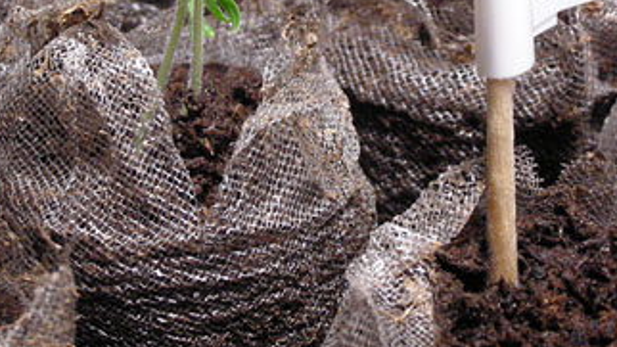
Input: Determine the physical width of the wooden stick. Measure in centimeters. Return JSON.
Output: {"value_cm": 0.2}
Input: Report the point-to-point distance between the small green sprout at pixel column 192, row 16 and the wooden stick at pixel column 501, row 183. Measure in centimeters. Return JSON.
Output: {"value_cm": 3.9}
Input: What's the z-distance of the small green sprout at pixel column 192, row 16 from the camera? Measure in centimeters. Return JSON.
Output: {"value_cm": 18.7}
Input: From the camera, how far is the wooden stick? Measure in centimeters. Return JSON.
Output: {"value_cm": 16.5}
